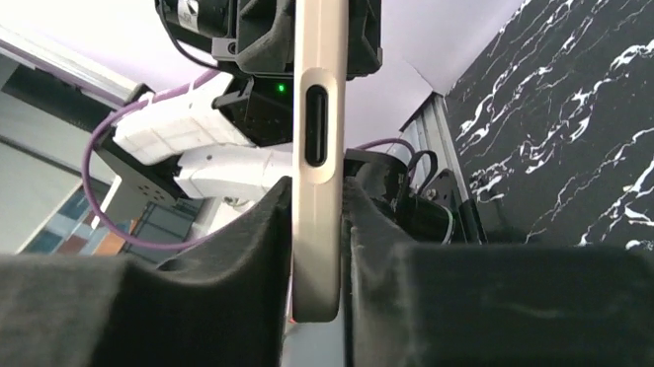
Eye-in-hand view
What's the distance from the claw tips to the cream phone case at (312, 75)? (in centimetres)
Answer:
5.9 centimetres.
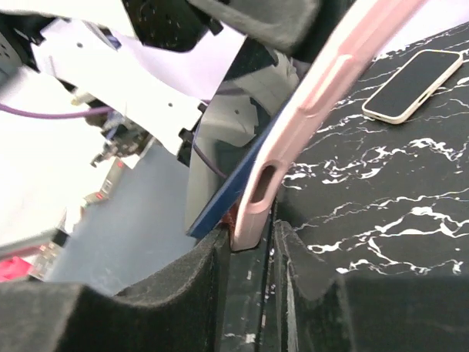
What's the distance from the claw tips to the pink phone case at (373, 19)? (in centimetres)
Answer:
10.1 centimetres.
